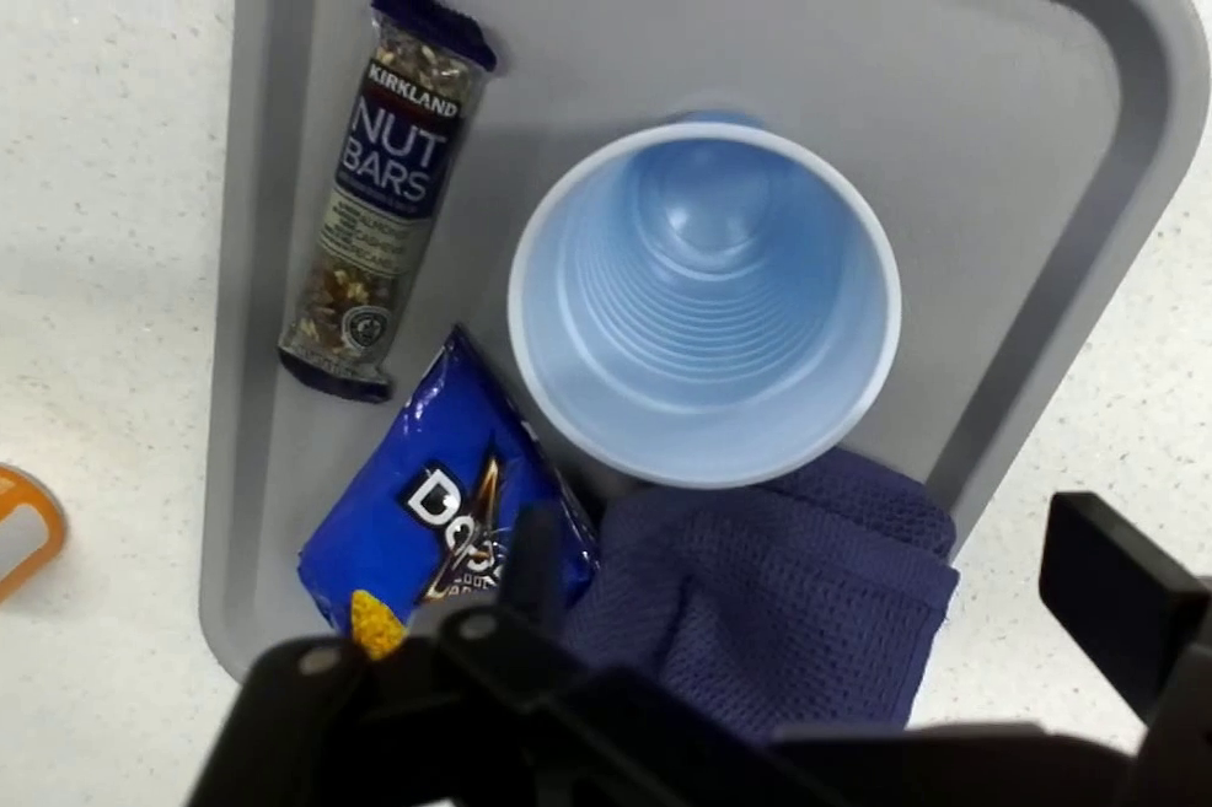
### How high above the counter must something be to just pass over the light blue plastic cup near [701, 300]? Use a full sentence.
Measured up from the counter, the highest point of the light blue plastic cup near [701, 300] is at 11.7 cm.

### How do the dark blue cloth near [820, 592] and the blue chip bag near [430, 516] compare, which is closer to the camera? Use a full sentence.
Weighing the dark blue cloth near [820, 592] against the blue chip bag near [430, 516] for camera distance, the nearer is the dark blue cloth.

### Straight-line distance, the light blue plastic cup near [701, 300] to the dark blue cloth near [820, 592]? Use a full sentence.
The light blue plastic cup near [701, 300] and the dark blue cloth near [820, 592] sit about 10.8 cm from each other.

